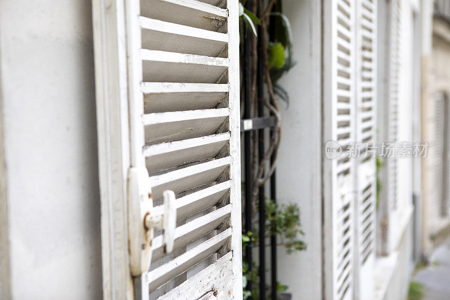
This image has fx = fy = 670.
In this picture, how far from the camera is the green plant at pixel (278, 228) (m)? 1.509 m
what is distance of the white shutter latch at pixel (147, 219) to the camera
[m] 0.903 m
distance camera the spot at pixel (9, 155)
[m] 0.865 m
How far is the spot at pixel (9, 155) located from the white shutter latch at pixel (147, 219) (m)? 0.198 m
